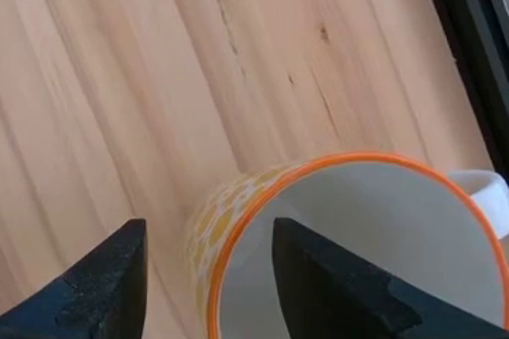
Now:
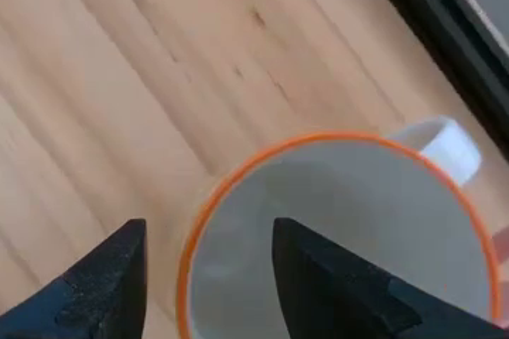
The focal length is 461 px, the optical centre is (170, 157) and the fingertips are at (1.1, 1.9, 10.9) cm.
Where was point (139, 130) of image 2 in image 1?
[184, 111]
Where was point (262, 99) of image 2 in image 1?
[306, 110]
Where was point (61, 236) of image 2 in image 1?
[87, 203]
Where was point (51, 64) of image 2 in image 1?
[118, 25]
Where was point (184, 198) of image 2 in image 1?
[208, 188]
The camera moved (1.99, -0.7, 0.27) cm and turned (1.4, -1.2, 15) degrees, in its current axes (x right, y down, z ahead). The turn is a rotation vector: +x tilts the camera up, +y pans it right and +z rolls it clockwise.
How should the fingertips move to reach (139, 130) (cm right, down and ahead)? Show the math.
Same point in image 1: (184, 111)
Lens distortion: small
With the camera's turn undone = (184, 111) rotated by (-1.4, 1.2, -15) degrees = (183, 119)
Parallax in x = 183 − 139 = 44 px
Pixels from centre = 183 − 170 = 13 px
Depth = (focal length × move right − pixels from centre × move ahead) ÷ parallax = (461 × 1.99 − 13 × 0.27) ÷ 44 = (917.39 − 3.51) ÷ 44 = 913.88 ÷ 44 = 20.8 cm
Right of the camera = (x − centre x) × depth ÷ focal length = (139 − 170) × 20.8 ÷ 461 = -1.4 cm
Down from the camera = (y − centre y) × depth ÷ focal length = (130 − 157) × 20.8 ÷ 461 = -1.2 cm
Offset = (right, down, depth) − fingertips = (-1.4, -1.2, 20.8) − (1.1, 1.9, 10.9) = (-2.5, -3.1, 9.9) cm
Would closing now pinch that exact spot? no
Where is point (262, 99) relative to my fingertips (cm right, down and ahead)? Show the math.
Same point in image 1: (306, 110)
Lens distortion: small
With the camera's turn undone = (306, 110) rotated by (-1.4, 1.2, -15) degrees = (301, 86)
Parallax in x = 301 − 262 = 39 px
Pixels from centre = 301 − 170 = 131 px
Depth = (focal length × move right − pixels from centre × move ahead) ÷ parallax = (461 × 1.99 − 131 × 0.27) ÷ 39 = (917.39 − 35.37) ÷ 39 = 882.02 ÷ 39 = 22.6 cm
Right of the camera = (x − centre x) × depth ÷ focal length = (262 − 170) × 22.6 ÷ 461 = 4.5 cm
Down from the camera = (y − centre y) × depth ÷ focal length = (99 − 157) × 22.6 ÷ 461 = -2.8 cm
Offset = (right, down, depth) − fingertips = (4.5, -2.8, 22.6) − (1.1, 1.9, 10.9) = (3.4, -4.7, 11.7) cm
Would closing now pinch that exact spot? no
